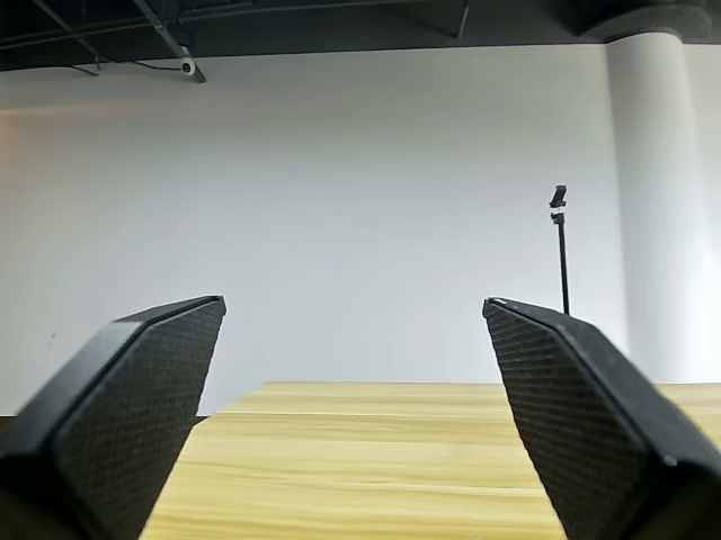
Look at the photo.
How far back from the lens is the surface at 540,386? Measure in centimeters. 7.3
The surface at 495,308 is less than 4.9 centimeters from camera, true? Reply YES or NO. NO
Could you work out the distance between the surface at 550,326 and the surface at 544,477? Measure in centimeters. 3.3
